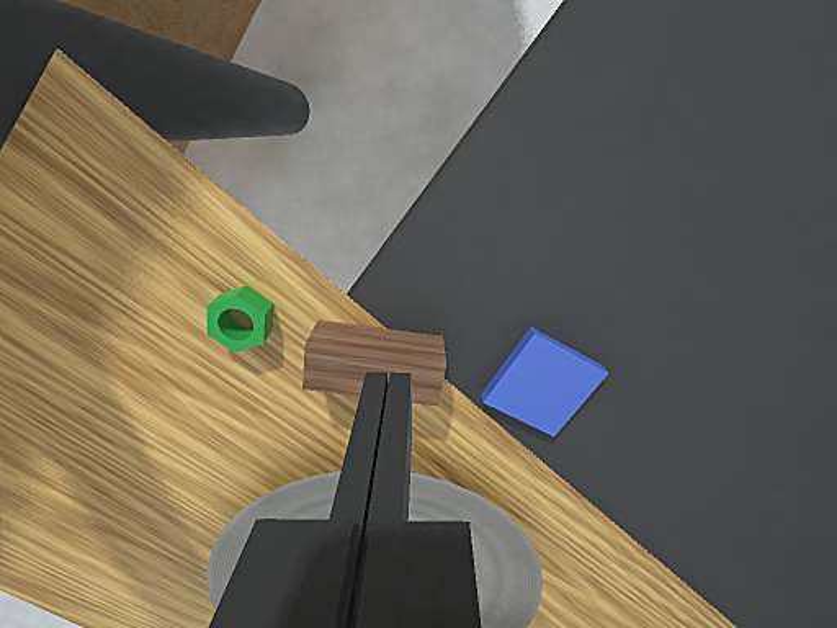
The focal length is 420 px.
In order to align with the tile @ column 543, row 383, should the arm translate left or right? I'm going with right.
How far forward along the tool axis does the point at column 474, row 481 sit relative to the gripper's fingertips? Approx. 14.0 centimetres.
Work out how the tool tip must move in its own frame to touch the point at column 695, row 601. The fingertips need to go 24.8 centimetres to the right, 30.5 centimetres down and 14.7 centimetres forward.
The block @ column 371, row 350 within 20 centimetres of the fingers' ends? Yep
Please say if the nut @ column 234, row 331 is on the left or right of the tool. Left, as far as I can tell.
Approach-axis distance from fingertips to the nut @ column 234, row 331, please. I'd say 12.7 centimetres.
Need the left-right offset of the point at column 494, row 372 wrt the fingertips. Around 5.5 centimetres to the right.
